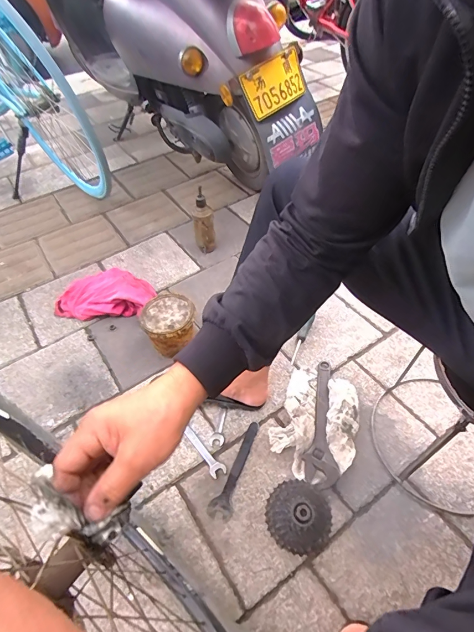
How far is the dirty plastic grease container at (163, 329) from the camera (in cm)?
91.0
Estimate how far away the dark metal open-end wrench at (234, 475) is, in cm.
75.2
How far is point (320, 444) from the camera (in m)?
0.792
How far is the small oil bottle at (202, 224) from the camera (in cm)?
113.4
